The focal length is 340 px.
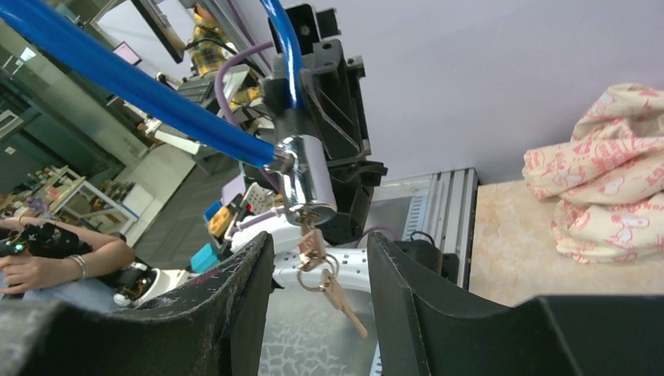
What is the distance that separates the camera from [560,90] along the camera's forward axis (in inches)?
20.92

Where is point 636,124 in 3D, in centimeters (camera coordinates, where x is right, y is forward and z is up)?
(43.6, 48.1, 9.5)

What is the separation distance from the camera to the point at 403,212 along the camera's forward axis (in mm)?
727

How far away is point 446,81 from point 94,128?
4.888 m

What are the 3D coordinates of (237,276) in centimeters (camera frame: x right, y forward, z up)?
(-2.6, 9.1, -2.3)

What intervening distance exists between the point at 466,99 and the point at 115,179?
462.2 centimetres

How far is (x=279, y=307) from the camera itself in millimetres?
732

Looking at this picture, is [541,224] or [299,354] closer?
[541,224]

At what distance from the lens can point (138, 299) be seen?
2.932ft

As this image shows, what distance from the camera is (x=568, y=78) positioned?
0.514 metres

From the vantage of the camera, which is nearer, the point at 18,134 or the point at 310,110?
the point at 310,110

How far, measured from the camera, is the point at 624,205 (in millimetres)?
445

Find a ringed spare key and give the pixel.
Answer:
(342, 305)

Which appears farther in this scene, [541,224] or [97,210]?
[97,210]

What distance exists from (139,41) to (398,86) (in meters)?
3.249

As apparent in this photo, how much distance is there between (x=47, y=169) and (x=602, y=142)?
17.018 ft

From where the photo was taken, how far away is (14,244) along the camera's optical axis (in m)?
0.700

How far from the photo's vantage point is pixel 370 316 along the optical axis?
597 millimetres
